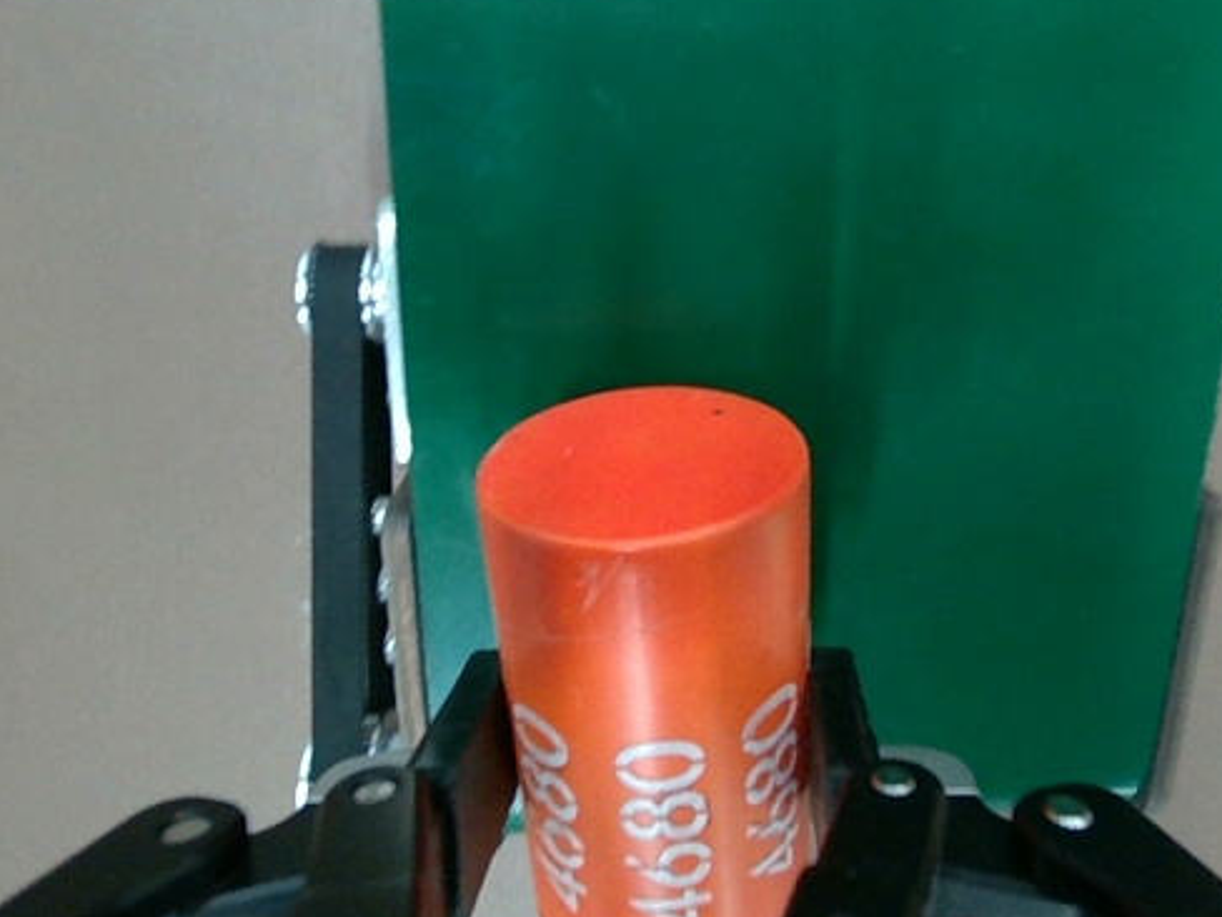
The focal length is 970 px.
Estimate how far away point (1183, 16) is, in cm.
15.6
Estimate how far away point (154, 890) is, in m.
0.097
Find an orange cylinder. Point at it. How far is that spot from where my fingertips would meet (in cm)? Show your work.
Where the fingertips would meet: at (663, 701), depth ≈ 16.4 cm
Orange cylinder: at (647, 512), depth ≈ 11.7 cm
Ahead = object depth - fingertip depth = 11.7 - 16.4 = -4.7 cm
Right of the fingertips ≈ 0.1 cm
Down from the fingertips ≈ -4.1 cm
Distance = sqrt(ahead^2 + right^2 + down^2) = sqrt((-4.7)^2 + 0.1^2 + (-4.1)^2) = 6.2 cm
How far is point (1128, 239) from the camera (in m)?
0.167
